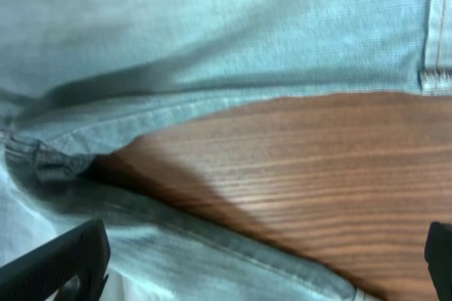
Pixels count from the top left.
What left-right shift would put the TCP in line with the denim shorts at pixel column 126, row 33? It's 3.9 in to the left.
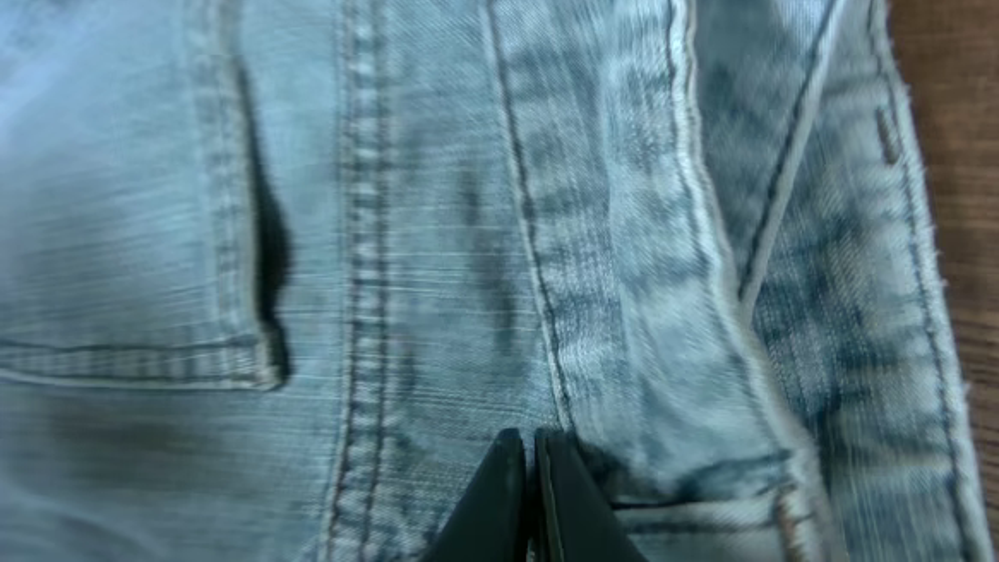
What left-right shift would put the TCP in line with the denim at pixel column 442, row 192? It's 0.9 in to the left.
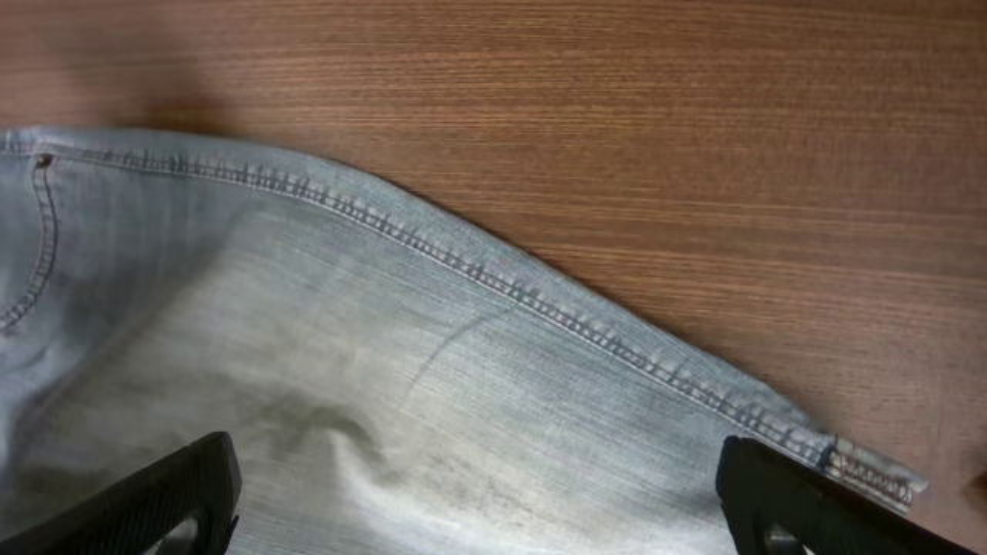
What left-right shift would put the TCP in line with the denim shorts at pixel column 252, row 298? It's 4.9 in to the left.
